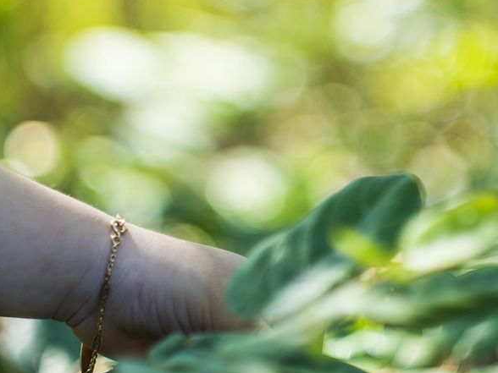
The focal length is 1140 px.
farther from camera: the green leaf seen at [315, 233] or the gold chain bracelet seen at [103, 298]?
The gold chain bracelet.

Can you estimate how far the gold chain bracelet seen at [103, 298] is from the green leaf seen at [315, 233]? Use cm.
~11.1 cm.

